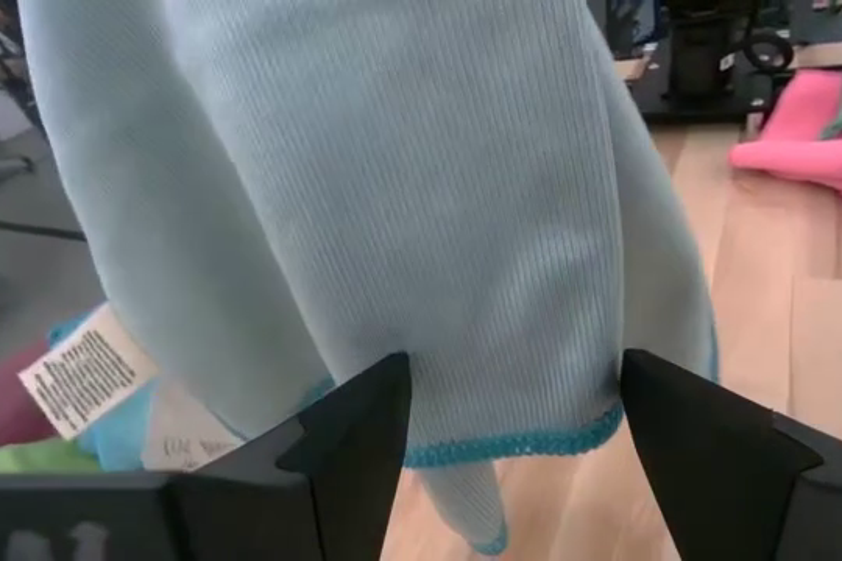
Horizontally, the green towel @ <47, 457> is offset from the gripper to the left.
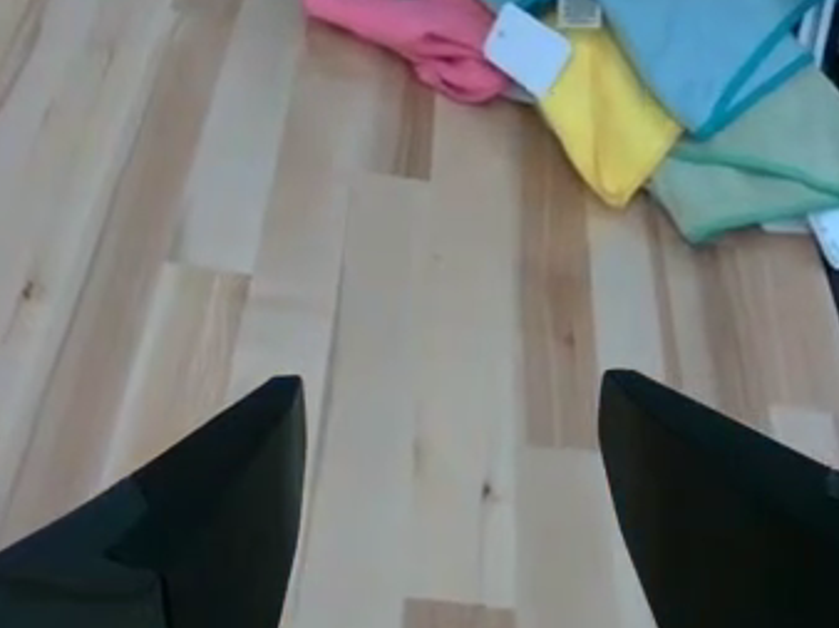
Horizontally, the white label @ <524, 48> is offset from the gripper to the right.
